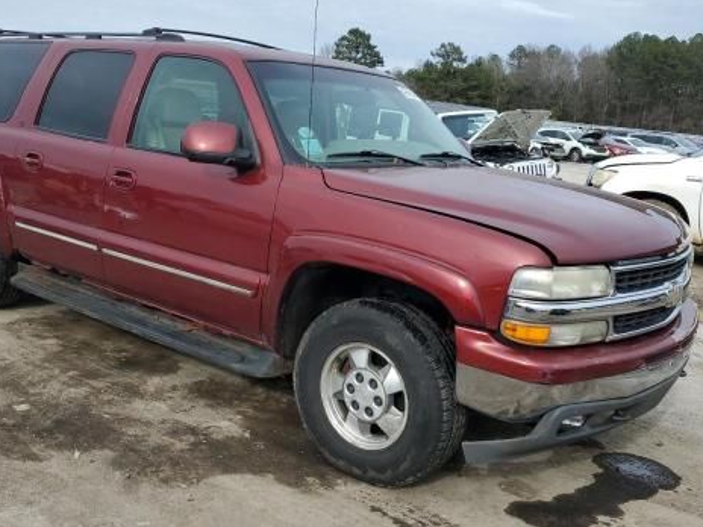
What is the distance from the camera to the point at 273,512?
313 centimetres

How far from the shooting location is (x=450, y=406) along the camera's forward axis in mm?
3136

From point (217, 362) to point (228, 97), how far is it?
132cm

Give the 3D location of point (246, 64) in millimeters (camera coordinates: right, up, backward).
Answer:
(-528, 999, -3957)

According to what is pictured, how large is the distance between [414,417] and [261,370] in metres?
0.87

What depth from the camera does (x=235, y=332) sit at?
12.8 ft

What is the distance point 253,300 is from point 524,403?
135 cm

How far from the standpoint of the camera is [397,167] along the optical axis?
154 inches

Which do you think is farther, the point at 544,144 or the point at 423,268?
the point at 544,144

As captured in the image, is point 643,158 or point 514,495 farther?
point 643,158

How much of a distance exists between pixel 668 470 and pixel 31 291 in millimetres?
3808

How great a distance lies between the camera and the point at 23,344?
4.88m

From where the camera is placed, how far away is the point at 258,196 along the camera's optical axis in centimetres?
366

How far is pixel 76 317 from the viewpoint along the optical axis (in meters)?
5.52

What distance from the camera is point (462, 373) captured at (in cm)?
304

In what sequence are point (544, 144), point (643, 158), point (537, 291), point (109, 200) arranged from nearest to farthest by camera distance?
point (537, 291) < point (109, 200) < point (643, 158) < point (544, 144)

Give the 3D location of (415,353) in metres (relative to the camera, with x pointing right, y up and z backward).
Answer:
(0.25, -0.35, -3.14)

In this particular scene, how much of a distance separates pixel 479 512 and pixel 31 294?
357 centimetres

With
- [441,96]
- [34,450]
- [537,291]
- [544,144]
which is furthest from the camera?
[441,96]

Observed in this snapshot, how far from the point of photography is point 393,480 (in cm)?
331

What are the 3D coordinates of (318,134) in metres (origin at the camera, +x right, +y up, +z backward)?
(-0.16, 0.63, -3.88)

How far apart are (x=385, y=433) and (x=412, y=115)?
1998mm

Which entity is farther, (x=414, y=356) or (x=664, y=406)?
(x=664, y=406)
